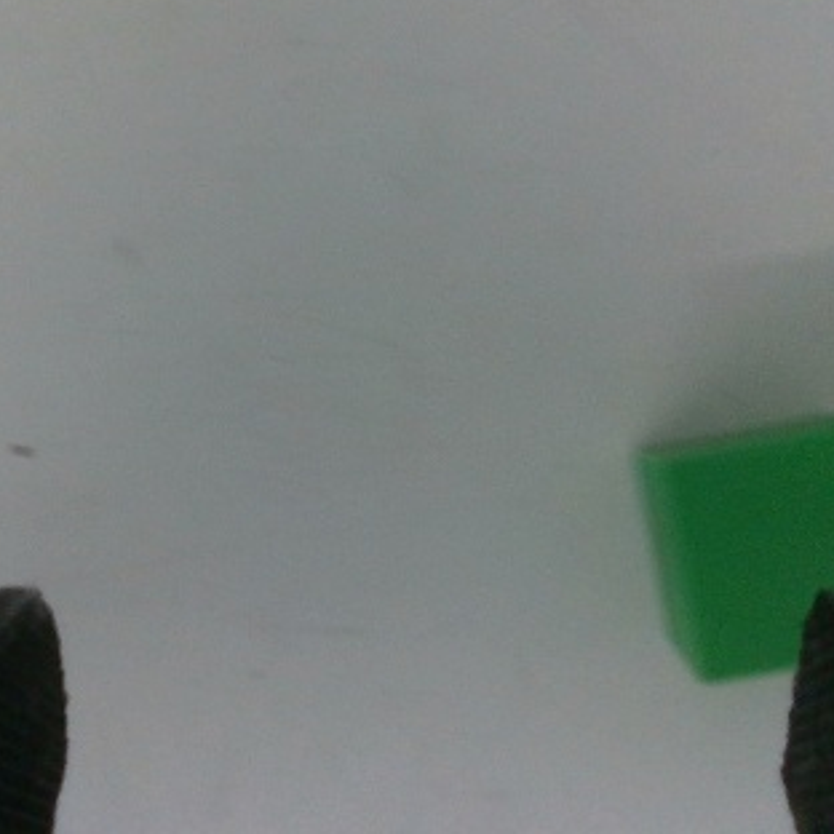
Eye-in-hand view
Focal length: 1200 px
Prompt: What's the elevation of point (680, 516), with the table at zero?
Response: About 4.7 cm

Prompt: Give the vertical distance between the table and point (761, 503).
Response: About 5.0 cm

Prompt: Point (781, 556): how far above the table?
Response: About 4.9 cm

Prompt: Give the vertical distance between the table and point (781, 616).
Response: About 4.9 cm

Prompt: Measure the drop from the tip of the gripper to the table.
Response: About 19.8 cm

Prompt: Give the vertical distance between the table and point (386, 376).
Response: About 0.0 cm

